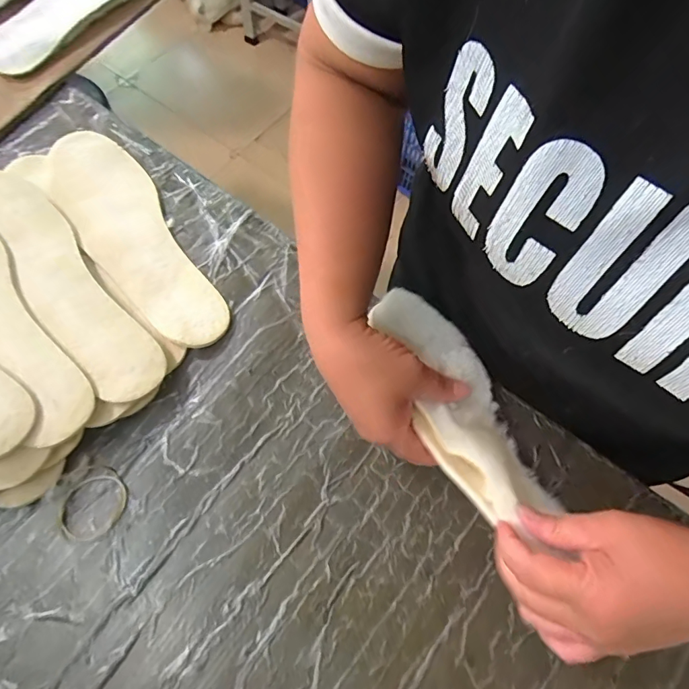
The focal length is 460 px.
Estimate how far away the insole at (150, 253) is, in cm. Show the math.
Edges: (68, 134), (202, 347)
Physical size ≈ 24.0 cm
Size in pixels = √((202 - 68)² + (347 - 134)²) = 252 px
Depth = focal length × physical size / size in pixels = 460 × 24.0 / 252 = 43.8 cm
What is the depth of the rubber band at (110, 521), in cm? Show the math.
Edges: (62, 534), (124, 481)
Physical size ≈ 6.5 cm
Size in pixels = √((124 - 62)² + (534 - 481)²) = 82 px
Depth = focal length × physical size / size in pixels = 460 × 6.5 / 82 = 36.5 cm
